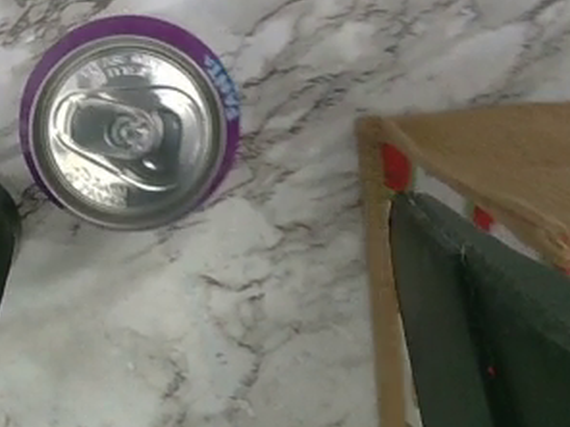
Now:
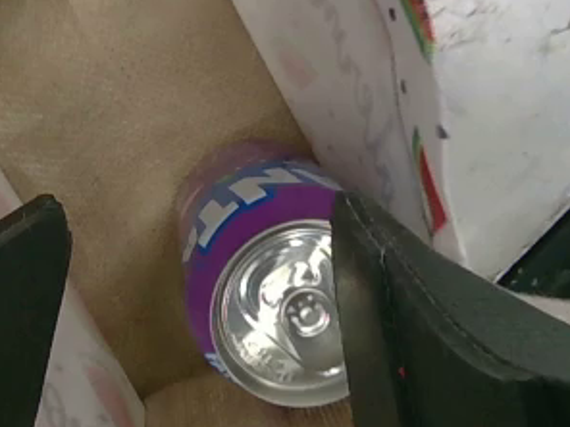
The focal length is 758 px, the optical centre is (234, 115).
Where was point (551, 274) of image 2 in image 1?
out of view
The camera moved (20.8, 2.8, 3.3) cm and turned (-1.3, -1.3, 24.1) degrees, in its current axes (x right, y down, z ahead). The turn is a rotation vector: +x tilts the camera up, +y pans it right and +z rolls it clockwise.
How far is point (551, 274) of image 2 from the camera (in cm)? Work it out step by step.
In image 1: out of view, so can't triangulate
Depth ≈ 33.8 cm
